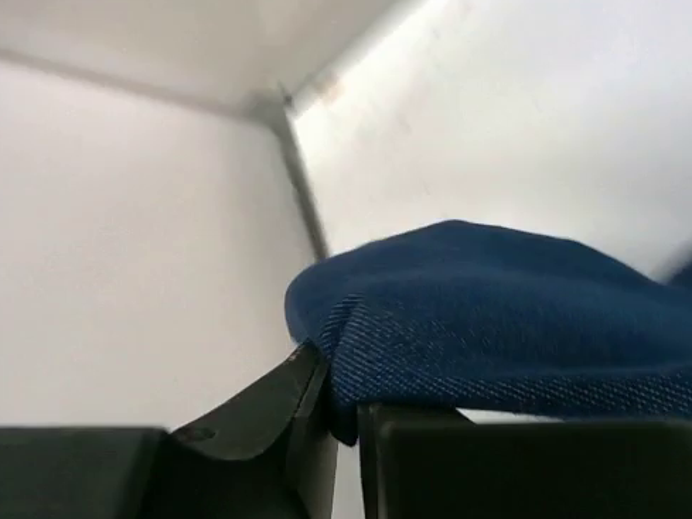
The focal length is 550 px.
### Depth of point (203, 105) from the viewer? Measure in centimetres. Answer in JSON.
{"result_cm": 57.0}

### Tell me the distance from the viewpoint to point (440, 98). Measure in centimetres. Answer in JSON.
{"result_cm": 40.9}

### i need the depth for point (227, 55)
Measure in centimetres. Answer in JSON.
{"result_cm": 51.3}

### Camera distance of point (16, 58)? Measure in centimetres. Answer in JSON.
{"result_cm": 43.8}

